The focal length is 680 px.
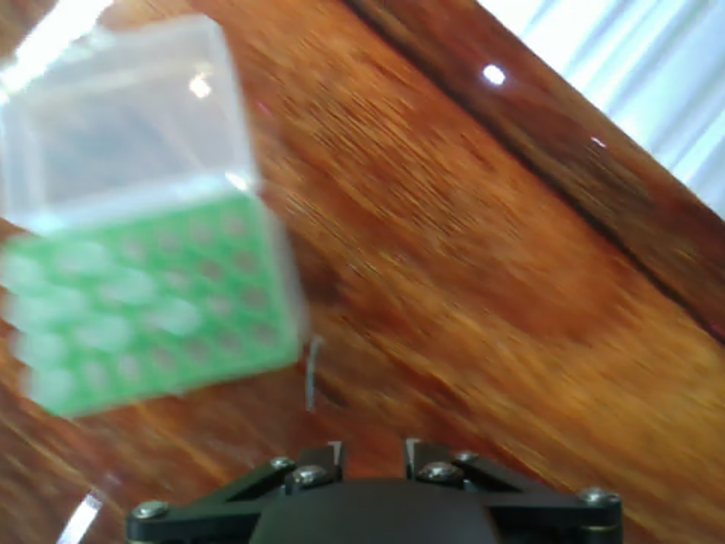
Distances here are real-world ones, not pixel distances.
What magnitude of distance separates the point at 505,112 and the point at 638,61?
0.327ft

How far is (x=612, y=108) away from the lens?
470 millimetres

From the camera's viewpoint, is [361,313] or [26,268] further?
[361,313]

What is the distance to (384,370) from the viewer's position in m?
0.472

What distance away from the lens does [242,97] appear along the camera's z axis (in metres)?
0.475

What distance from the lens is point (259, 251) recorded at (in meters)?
0.341

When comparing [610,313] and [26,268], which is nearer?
[26,268]

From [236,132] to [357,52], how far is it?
100 millimetres

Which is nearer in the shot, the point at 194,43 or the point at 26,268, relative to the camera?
the point at 26,268

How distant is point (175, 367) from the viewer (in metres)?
0.342

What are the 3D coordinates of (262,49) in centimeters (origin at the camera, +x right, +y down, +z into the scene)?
(-6.9, -15.4, 47.4)

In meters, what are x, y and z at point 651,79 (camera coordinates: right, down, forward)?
(0.202, -0.134, 0.470)

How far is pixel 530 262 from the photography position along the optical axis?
469 mm

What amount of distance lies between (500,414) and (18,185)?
36.6 cm

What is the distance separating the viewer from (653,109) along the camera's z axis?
469 millimetres

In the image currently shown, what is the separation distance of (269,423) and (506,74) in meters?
0.292

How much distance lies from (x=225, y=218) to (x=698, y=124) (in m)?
0.337

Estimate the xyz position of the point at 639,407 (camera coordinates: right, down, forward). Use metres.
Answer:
(0.191, 0.093, 0.466)

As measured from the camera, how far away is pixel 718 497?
1.522ft

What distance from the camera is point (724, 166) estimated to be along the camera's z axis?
18.43 inches

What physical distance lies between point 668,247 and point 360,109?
234 mm
